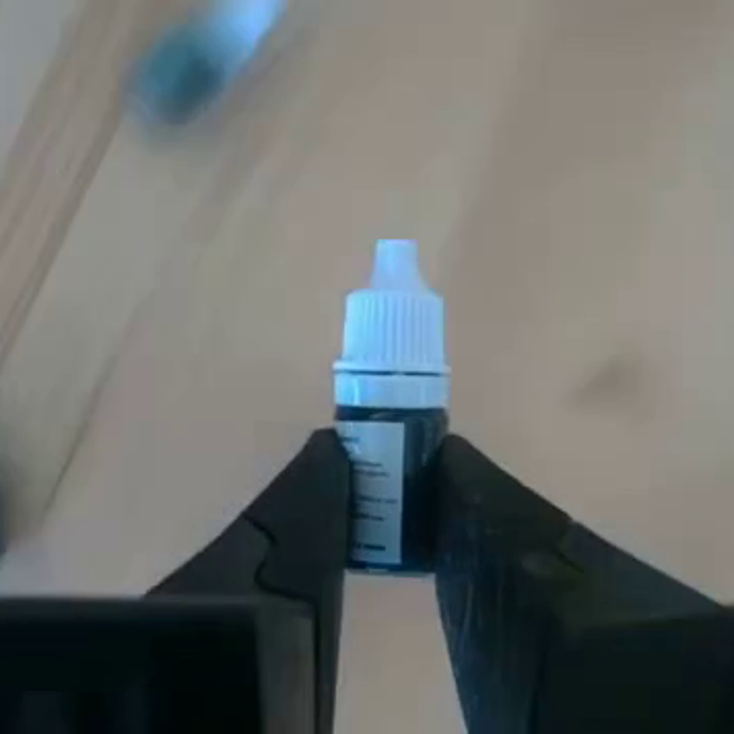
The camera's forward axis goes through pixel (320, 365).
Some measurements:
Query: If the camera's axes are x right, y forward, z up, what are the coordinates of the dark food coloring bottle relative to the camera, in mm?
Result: (11, 98, -1)
